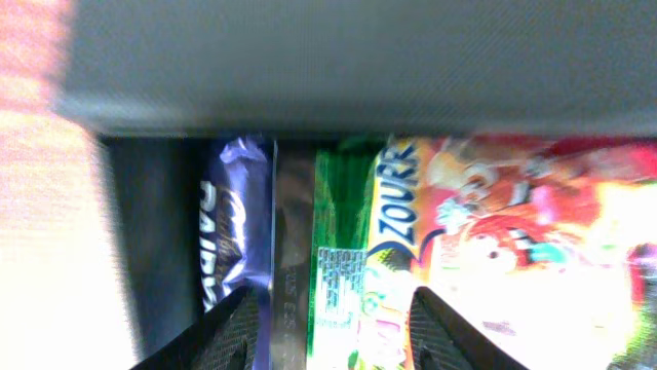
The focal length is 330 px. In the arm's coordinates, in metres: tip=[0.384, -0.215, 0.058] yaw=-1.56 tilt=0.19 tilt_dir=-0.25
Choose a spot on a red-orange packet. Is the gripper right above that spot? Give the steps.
Red-orange packet: at (513, 236)
Spot straight below the gripper: (327, 283)
Error right in the picture ~ 0.057 m
Error up in the picture ~ 0.015 m
Picture right, in the arm's axes = (cos(yaw), sin(yaw)) = (cos(-1.56), sin(-1.56)) = (0.011, -1.000)
Picture up, in the arm's axes = (-sin(yaw), cos(yaw)) = (1.000, 0.011)
Move = error right * picture right + error up * picture up = 0.057 * (0.011, -1.000) + 0.015 * (1.000, 0.011) = (0.016, -0.057) m
Goal = tip + move = (0.384, -0.215) + (0.016, -0.057) = (0.400, -0.272) m
Length of the move = sqrt(0.016**2 + (-0.057)**2) = 0.059 m
Lined up (within 0.02 m)? 0.059 >= 0.02, so no
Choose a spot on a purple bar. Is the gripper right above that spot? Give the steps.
Purple bar: at (231, 226)
Spot straight below the gripper: (327, 283)
Error right in the picture ~ -0.030 m
Error up in the picture ~ 0.018 m
Picture right, in the arm's axes = (cos(yaw), sin(yaw)) = (cos(-1.56), sin(-1.56)) = (0.011, -1.000)
Picture up, in the arm's axes = (-sin(yaw), cos(yaw)) = (1.000, 0.011)
Move = error right * picture right + error up * picture up = -0.030 * (0.011, -1.000) + 0.018 * (1.000, 0.011) = (0.018, 0.030) m
Goal = tip + move = (0.384, -0.215) + (0.018, 0.030) = (0.402, -0.185) m
Length of the move = sqrt(0.018**2 + 0.030**2) = 0.035 m
Lined up (within 0.02 m)? 0.035 >= 0.02, so no
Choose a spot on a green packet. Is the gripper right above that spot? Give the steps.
Green packet: at (344, 256)
Spot straight below the gripper: (327, 283)
Error right in the picture ~ 0.005 m
Error up in the picture ~ 0.008 m
Picture right, in the arm's axes = (cos(yaw), sin(yaw)) = (cos(-1.56), sin(-1.56)) = (0.011, -1.000)
Picture up, in the arm's axes = (-sin(yaw), cos(yaw)) = (1.000, 0.011)
Move = error right * picture right + error up * picture up = 0.005 * (0.011, -1.000) + 0.008 * (1.000, 0.011) = (0.008, -0.005) m
Goal = tip + move = (0.384, -0.215) + (0.008, -0.005) = (0.392, -0.220) m
Length of the move = sqrt(0.008**2 + (-0.005)**2) = 0.009 m
Lined up (within 0.02 m)? 0.009 < 0.02, so yes
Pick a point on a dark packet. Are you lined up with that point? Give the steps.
Dark packet: at (291, 256)
Spot straight below the gripper: (327, 283)
Error right in the picture ~ -0.011 m
Error up in the picture ~ 0.010 m
Picture right, in the arm's axes = (cos(yaw), sin(yaw)) = (cos(-1.56), sin(-1.56)) = (0.011, -1.000)
Picture up, in the arm's axes = (-sin(yaw), cos(yaw)) = (1.000, 0.011)
Move = error right * picture right + error up * picture up = -0.011 * (0.011, -1.000) + 0.010 * (1.000, 0.011) = (0.010, 0.011) m
Goal = tip + move = (0.384, -0.215) + (0.010, 0.011) = (0.394, -0.204) m
Length of the move = sqrt(0.010**2 + 0.011**2) = 0.015 m
Lined up (within 0.02 m)? 0.015 < 0.02, so yes
